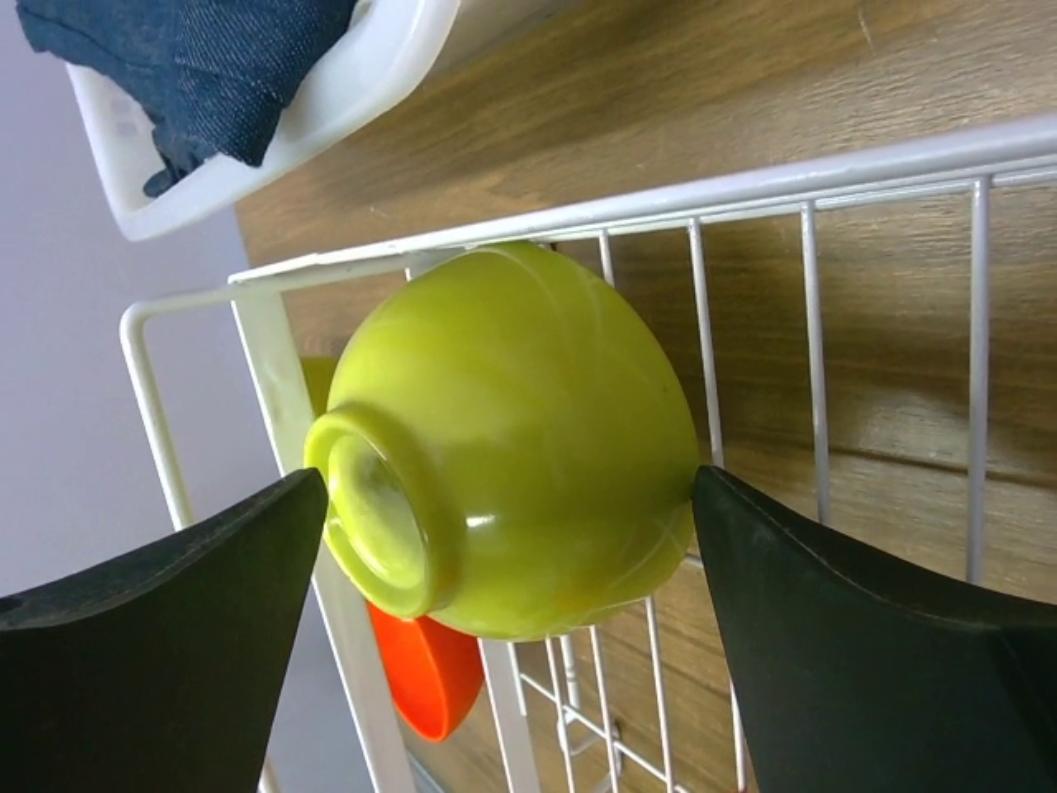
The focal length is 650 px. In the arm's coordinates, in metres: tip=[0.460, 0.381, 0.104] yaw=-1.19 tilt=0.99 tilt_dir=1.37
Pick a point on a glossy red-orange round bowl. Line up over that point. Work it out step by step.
Glossy red-orange round bowl: pixel (431, 661)
Going straight down, the gripper lands at: (506, 485)
Error right in the picture ~ -0.108 m
Error up in the picture ~ -0.154 m
Picture right, in the arm's axes = (cos(yaw), sin(yaw)) = (cos(-1.19), sin(-1.19)) = (0.372, -0.928)
Picture up, in the arm's axes = (-sin(yaw), cos(yaw)) = (0.928, 0.372)
Move = error right * picture right + error up * picture up = -0.108 * (0.372, -0.928) + (-0.154) * (0.928, 0.372) = (-0.183, 0.043) m
Goal = tip + move = (0.460, 0.381) + (-0.183, 0.043) = (0.277, 0.424) m
Length of the move = sqrt((-0.183)**2 + 0.043**2) = 0.188 m
Lined up already (within 0.02 m)? 0.188 >= 0.02, so no
